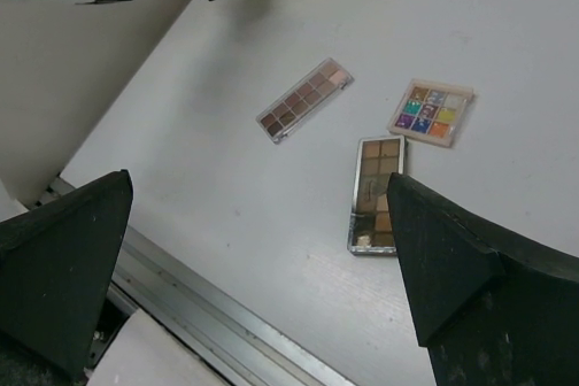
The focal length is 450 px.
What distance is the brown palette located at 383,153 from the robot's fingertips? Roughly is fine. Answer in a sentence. The brown palette located at 383,153 is located 357 millimetres from the end effector's fingertips.
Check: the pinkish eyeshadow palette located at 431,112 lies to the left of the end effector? No
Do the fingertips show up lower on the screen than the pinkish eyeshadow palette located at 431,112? Yes.
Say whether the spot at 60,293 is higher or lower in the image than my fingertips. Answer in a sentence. The spot at 60,293 is lower in the image.
